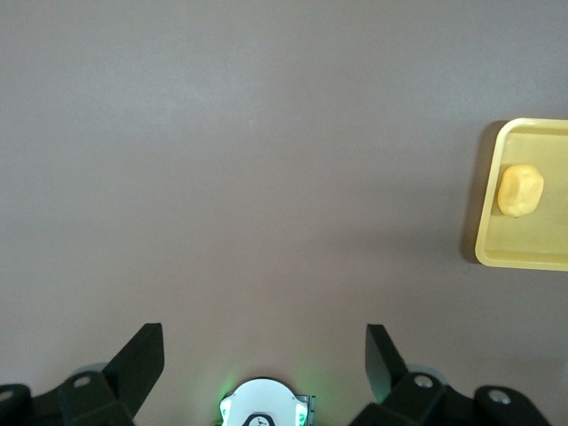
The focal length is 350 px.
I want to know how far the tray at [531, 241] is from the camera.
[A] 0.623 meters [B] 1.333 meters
[A] 0.623 meters

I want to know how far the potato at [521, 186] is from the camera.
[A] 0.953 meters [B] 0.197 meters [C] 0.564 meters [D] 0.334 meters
[C] 0.564 meters

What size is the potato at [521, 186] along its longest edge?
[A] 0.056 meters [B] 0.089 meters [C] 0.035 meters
[B] 0.089 meters

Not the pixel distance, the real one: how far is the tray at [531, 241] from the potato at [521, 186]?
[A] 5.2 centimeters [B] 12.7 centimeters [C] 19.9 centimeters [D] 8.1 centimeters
[B] 12.7 centimeters

